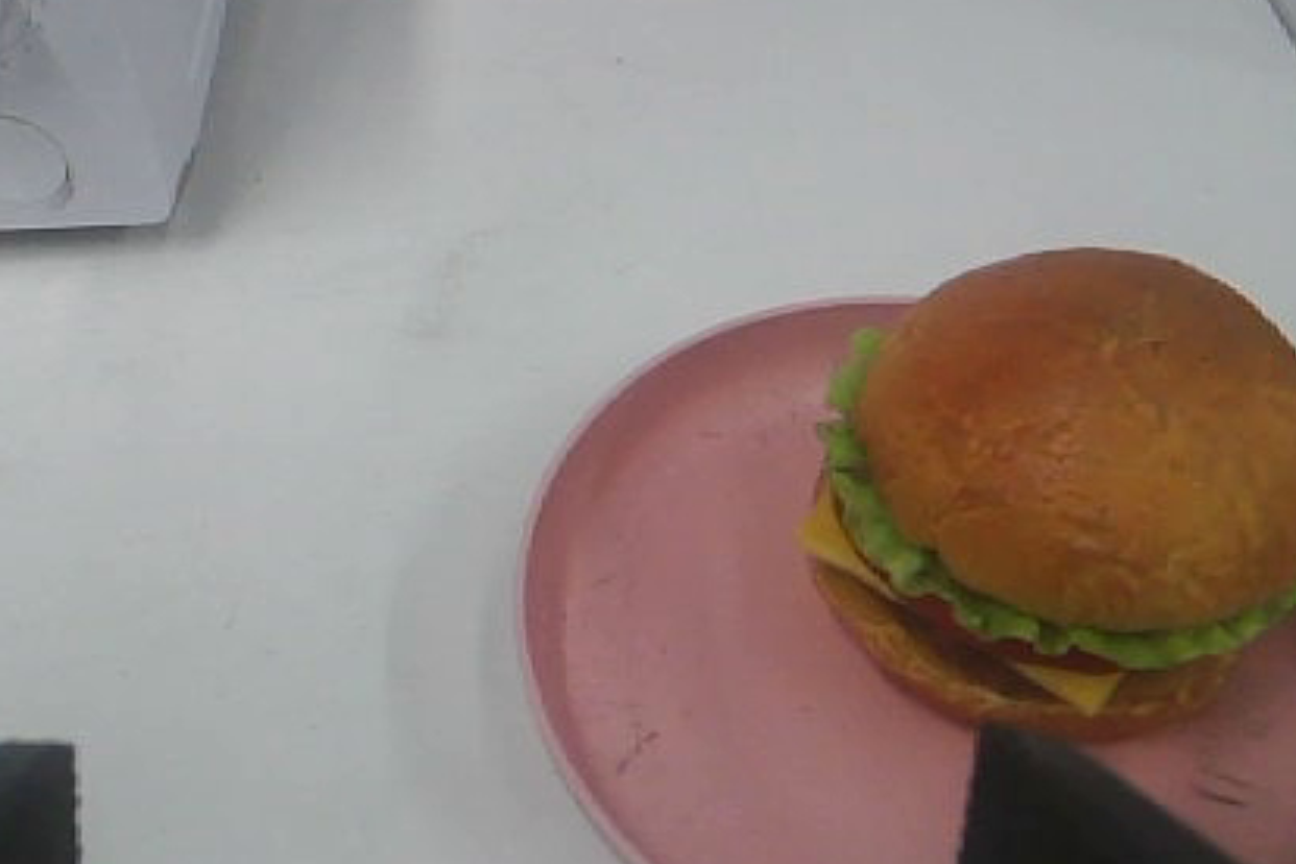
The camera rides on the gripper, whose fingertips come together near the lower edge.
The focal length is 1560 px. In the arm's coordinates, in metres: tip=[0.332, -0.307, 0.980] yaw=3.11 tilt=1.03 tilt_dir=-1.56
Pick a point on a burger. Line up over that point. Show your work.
Burger: at (1081, 489)
Spot straight below the gripper: below the picture
Gap right in the picture ≈ 0.115 m
Gap up in the picture ≈ 0.148 m
Picture right, in the arm's axes = (cos(yaw), sin(yaw)) = (cos(3.11), sin(3.11)) = (-1.000, 0.032)
Picture up, in the arm's axes = (-sin(yaw), cos(yaw)) = (-0.032, -1.000)
Move = gap right × picture right + gap up × picture up = 0.115 × (-1.000, 0.032) + 0.148 × (-0.032, -1.000) = (-0.120, -0.144) m
Goal = tip + move = (0.332, -0.307) + (-0.120, -0.144) = (0.212, -0.451) m
Distance to move = √((-0.120)² + (-0.144)²) = 0.187 m
Lined up before moving (within 0.02 m)? 0.187 ≥ 0.02, so no
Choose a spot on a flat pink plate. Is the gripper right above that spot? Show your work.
Flat pink plate: at (705, 662)
Spot straight below the gripper: below the picture
Gap right in the picture ≈ 0.041 m
Gap up in the picture ≈ 0.161 m
Picture right, in the arm's axes = (cos(yaw), sin(yaw)) = (cos(3.11), sin(3.11)) = (-1.000, 0.032)
Picture up, in the arm's axes = (-sin(yaw), cos(yaw)) = (-0.032, -1.000)
Move = gap right × picture right + gap up × picture up = 0.041 × (-1.000, 0.032) + 0.161 × (-0.032, -1.000) = (-0.046, -0.160) m
Goal = tip + move = (0.332, -0.307) + (-0.046, -0.160) = (0.286, -0.467) m
Distance to move = √((-0.046)² + (-0.160)²) = 0.166 m
Lined up (within 0.02 m)? 0.166 ≥ 0.02, so no
